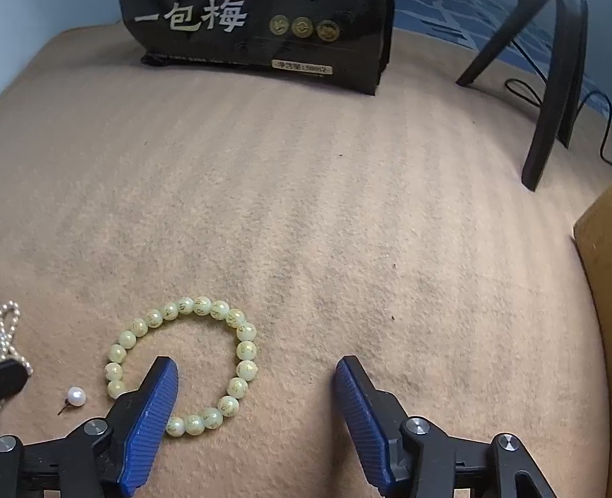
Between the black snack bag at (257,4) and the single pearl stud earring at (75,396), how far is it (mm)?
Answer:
I get 273 millimetres.
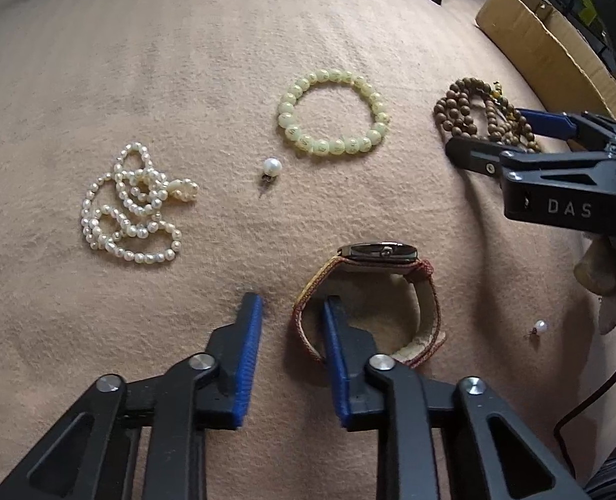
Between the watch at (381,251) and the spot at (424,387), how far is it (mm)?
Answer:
I get 54 millimetres.
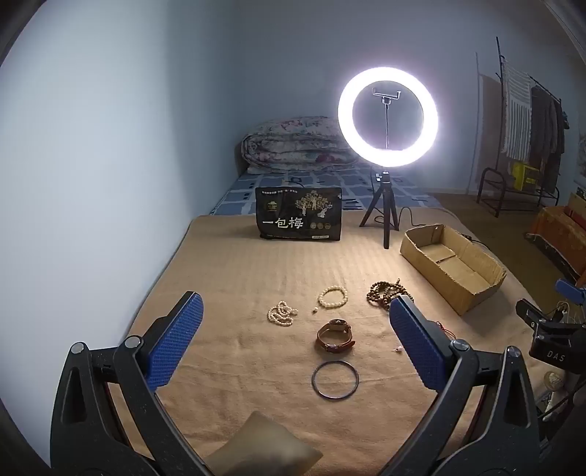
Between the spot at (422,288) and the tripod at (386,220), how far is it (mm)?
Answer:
I get 223 millimetres.
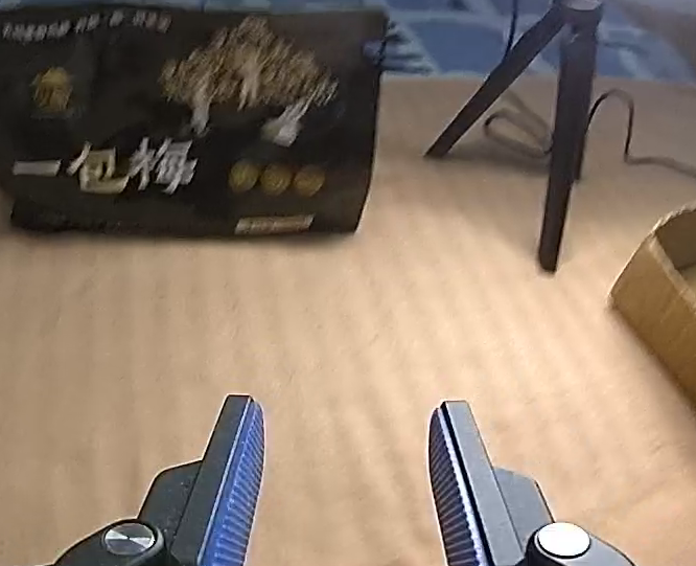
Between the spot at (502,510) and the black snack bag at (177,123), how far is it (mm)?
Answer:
I get 318 millimetres.
